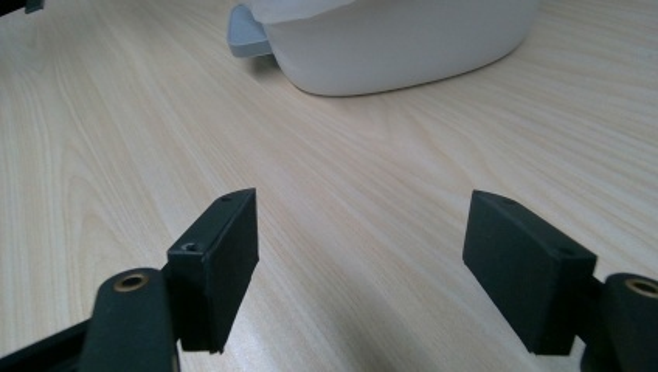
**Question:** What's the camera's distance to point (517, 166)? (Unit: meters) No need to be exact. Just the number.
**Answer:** 0.17

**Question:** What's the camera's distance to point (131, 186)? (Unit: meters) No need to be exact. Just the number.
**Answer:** 0.21

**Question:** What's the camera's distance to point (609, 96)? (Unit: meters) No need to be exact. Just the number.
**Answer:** 0.19

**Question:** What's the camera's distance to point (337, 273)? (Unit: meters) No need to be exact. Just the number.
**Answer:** 0.15

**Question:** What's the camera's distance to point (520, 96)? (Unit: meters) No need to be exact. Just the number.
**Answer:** 0.20

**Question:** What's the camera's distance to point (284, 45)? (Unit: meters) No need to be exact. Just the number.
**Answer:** 0.20

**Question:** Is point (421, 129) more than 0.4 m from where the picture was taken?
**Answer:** no

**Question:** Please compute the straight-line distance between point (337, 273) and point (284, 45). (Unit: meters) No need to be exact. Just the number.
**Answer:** 0.14

